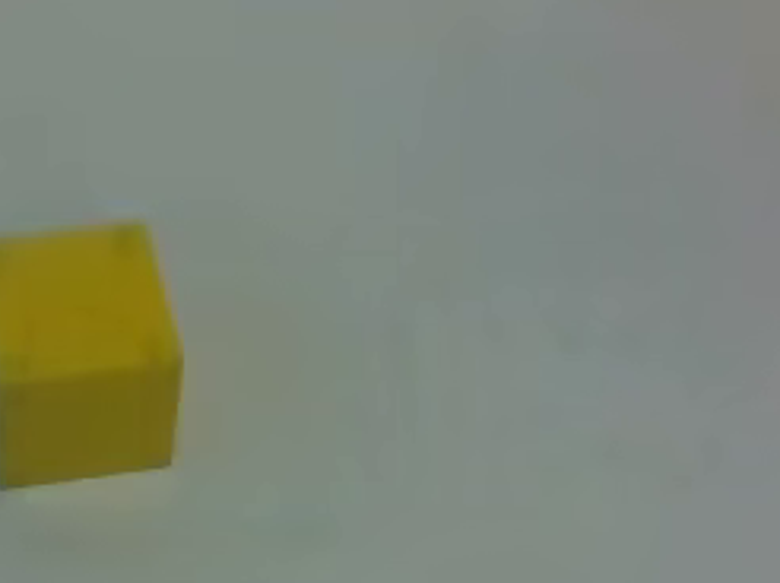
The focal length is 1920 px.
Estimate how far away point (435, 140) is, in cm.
48.8
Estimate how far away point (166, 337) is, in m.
0.40
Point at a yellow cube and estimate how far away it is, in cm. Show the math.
Position in the image: (74, 356)
Edge pixels: (61, 229), (92, 477)
Span in pixels = √((92 − 61)² + (477 − 229)²) = 250 px
Physical span ≈ 5.5 cm
Depth = focal length × physical span / span in pixels = 1920 × 5.5 / 250 = 42.2 cm
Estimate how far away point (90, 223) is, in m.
0.47
